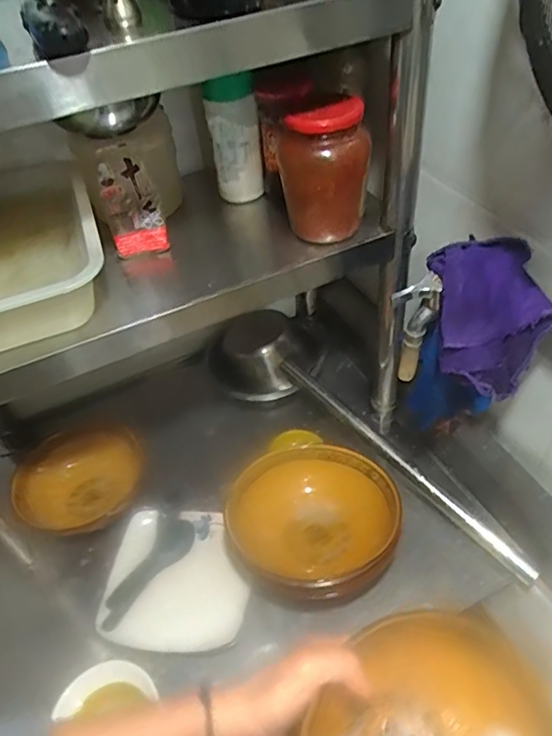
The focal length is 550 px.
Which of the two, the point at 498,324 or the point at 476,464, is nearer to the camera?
the point at 498,324

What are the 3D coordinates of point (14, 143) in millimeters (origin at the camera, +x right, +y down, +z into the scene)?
(-290, -249, 607)

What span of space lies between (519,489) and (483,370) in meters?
0.22

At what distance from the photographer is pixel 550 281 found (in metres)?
0.55

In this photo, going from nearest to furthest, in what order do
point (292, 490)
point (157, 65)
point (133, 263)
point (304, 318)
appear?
1. point (157, 65)
2. point (133, 263)
3. point (292, 490)
4. point (304, 318)

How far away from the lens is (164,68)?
438 mm

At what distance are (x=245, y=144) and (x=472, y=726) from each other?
0.64m

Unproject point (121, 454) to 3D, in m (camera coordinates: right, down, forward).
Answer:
(-0.234, 0.131, 0.833)

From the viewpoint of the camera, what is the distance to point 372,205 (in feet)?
2.16

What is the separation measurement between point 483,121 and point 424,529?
502mm

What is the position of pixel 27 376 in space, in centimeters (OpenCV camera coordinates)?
(-23.9, 0.8, 52.6)

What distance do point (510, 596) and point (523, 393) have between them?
24.7 cm

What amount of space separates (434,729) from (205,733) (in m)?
0.20

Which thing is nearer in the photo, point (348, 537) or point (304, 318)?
point (348, 537)

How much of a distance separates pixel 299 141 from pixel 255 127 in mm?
124

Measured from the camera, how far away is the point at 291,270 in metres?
0.59

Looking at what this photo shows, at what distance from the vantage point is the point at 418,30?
19.30 inches

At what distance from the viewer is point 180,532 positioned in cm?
74.4

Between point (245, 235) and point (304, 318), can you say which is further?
point (304, 318)

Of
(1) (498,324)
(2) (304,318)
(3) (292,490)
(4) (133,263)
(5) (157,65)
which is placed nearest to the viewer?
(5) (157,65)

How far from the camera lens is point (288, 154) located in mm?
567

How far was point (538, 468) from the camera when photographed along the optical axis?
0.66 m

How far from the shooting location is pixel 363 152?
1.838ft
